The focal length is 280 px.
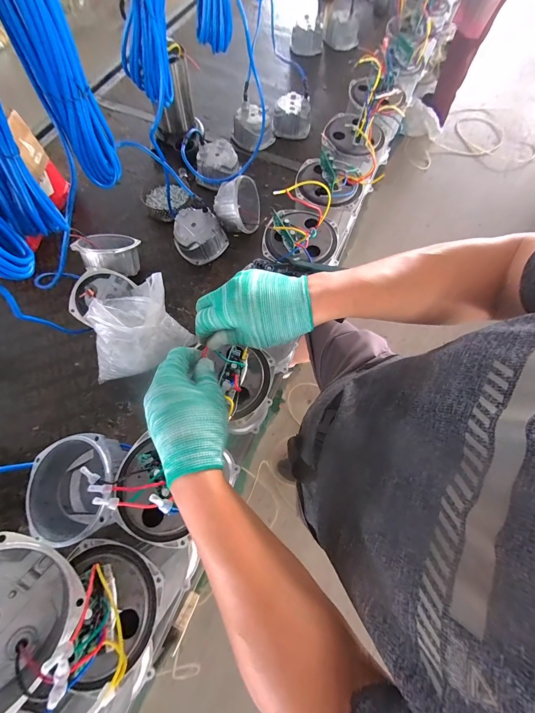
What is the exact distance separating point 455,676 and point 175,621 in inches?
27.76

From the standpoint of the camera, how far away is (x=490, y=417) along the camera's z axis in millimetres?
187

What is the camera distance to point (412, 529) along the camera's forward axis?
0.665ft

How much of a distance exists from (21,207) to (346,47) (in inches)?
61.51

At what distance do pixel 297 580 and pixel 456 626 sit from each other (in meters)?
0.13

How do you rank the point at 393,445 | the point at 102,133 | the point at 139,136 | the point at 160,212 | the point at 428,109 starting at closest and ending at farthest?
the point at 393,445 < the point at 102,133 < the point at 160,212 < the point at 139,136 < the point at 428,109

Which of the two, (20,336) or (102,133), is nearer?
(102,133)

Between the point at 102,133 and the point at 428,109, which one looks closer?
the point at 102,133

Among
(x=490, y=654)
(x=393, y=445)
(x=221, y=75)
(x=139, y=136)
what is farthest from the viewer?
(x=221, y=75)

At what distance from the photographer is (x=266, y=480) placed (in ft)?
4.29

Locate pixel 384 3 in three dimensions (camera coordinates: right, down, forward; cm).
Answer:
(53.3, -160.9, 125.4)

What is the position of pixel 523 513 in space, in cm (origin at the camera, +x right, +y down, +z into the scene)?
(13.9, 8.5, 14.9)

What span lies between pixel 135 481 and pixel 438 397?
0.36m

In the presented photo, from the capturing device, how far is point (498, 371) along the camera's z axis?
0.659 feet

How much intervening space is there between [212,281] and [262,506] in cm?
108.1

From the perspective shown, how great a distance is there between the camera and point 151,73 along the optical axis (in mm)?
492

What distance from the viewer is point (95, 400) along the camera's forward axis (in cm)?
62.9

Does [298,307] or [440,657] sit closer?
[440,657]

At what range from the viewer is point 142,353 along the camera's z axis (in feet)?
1.86

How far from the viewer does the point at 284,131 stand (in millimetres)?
927

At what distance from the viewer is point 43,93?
35.9 cm

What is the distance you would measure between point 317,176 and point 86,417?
0.71 m

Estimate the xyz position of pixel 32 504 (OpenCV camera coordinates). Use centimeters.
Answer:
(-33.0, 20.8, 38.8)
